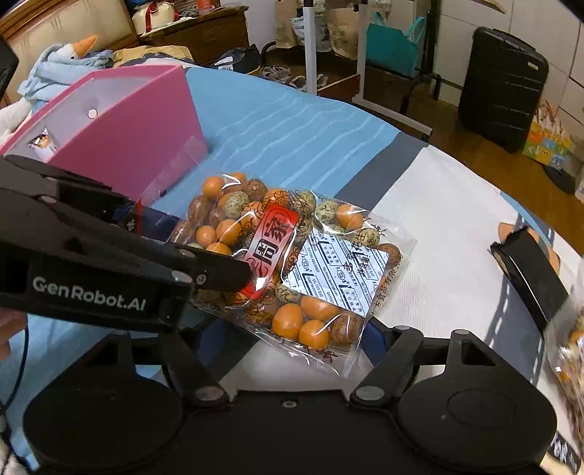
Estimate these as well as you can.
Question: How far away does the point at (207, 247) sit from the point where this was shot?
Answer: about 15.5 cm

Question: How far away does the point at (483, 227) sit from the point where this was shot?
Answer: about 19.7 cm

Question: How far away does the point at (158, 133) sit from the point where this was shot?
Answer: about 20.7 cm

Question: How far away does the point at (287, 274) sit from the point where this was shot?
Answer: about 15.0 cm

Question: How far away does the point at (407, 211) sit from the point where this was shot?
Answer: about 21.0 cm

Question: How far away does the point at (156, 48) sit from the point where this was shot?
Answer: about 72.3 cm

